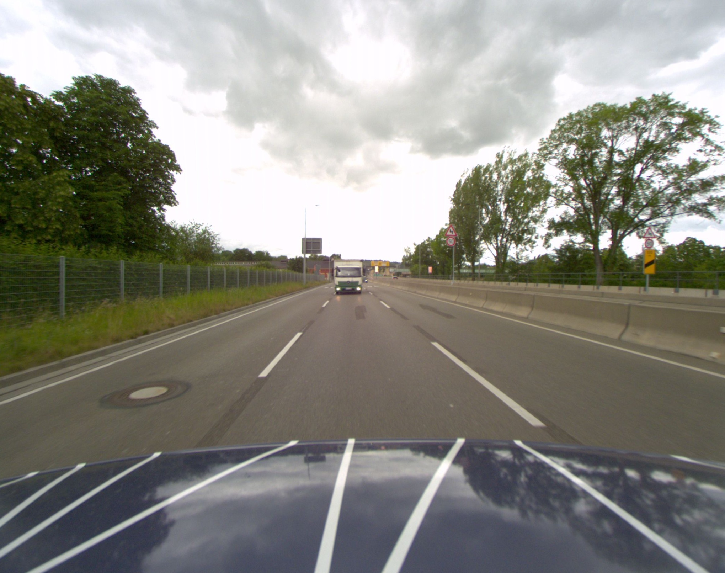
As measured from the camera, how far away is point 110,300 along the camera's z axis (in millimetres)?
12903

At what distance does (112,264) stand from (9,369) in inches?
356

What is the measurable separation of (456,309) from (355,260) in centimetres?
1753

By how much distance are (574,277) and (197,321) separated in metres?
41.1

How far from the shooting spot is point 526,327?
378 inches

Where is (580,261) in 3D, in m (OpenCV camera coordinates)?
(25.50, -2.92, 38.81)

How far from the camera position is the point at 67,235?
15186mm

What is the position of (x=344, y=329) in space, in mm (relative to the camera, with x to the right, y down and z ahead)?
(-592, 1336, 10058)

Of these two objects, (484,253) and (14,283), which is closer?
(14,283)

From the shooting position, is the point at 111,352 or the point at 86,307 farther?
the point at 86,307

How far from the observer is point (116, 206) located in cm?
1667

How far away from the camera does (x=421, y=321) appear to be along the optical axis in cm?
1130

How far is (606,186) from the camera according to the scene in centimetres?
2717

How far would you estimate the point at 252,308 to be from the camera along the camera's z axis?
17.1 metres

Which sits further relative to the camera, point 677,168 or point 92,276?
point 677,168

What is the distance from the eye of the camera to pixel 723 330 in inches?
212

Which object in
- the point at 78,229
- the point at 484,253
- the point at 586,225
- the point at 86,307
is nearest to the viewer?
the point at 86,307

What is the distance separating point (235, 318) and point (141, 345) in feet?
18.5

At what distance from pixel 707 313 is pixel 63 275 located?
15.5 metres

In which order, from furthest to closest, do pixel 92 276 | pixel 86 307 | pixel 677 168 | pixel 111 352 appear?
pixel 677 168, pixel 92 276, pixel 86 307, pixel 111 352

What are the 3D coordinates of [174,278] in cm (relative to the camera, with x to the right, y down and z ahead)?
(-1033, -46, 1738)

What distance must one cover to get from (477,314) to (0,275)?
15135mm

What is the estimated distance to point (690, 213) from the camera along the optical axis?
27.7m
